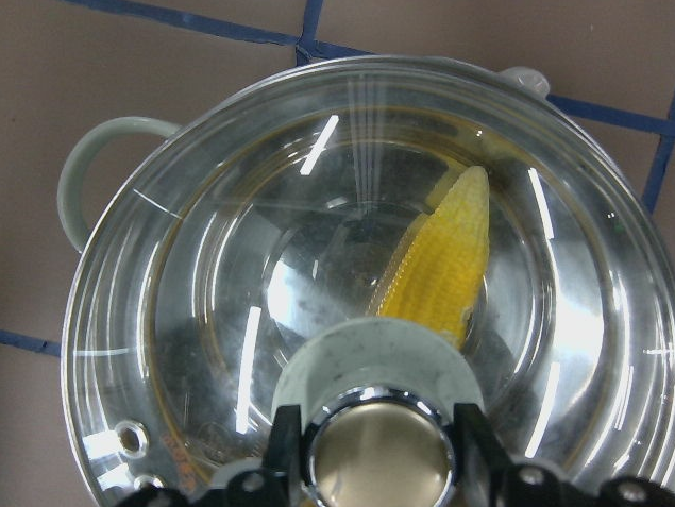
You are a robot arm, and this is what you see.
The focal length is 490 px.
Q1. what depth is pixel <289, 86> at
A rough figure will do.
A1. about 18 cm

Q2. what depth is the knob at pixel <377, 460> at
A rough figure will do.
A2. about 13 cm

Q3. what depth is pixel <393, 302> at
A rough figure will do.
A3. about 25 cm

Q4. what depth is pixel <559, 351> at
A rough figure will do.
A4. about 24 cm

